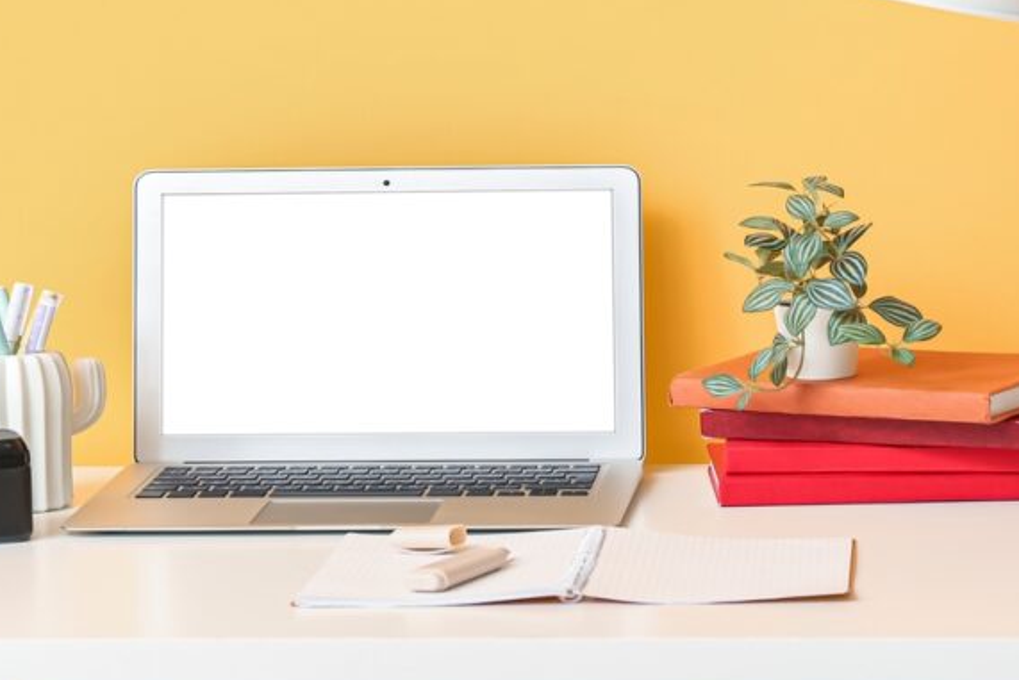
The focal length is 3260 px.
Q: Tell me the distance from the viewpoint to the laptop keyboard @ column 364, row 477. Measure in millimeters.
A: 2013 mm or so.
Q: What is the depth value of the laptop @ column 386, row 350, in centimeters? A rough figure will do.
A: The camera is 208 cm from the laptop @ column 386, row 350.
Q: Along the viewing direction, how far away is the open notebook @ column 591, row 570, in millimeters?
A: It's 1766 mm away.
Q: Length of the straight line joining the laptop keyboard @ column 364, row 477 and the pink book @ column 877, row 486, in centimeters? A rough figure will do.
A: Straight line: 32 cm.
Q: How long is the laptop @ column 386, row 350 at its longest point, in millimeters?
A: My estimate is 323 mm.
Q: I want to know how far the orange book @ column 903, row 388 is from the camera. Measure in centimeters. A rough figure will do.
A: Looks like 194 cm.
